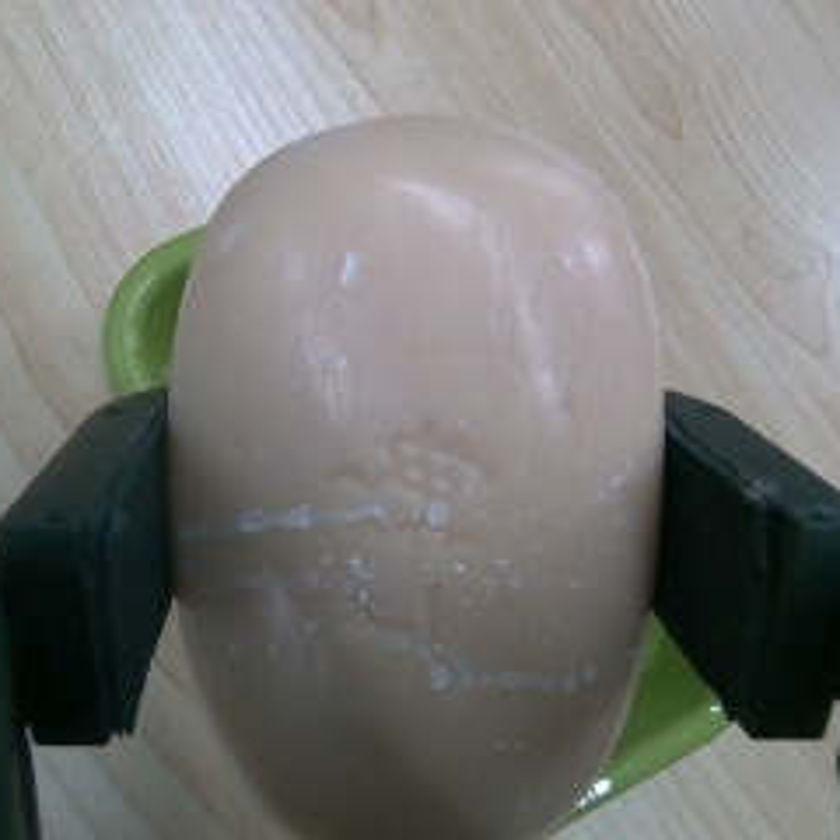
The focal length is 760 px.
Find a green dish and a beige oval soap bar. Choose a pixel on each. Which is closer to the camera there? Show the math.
Green dish: at (677, 719), depth ≈ 14.2 cm
Beige oval soap bar: at (418, 421), depth ≈ 7.8 cm
Compare the depths: 7.8 < 14.2
Closer to the camera: beige oval soap bar
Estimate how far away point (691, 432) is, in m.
0.088
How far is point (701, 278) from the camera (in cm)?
19.3
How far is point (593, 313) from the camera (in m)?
0.081
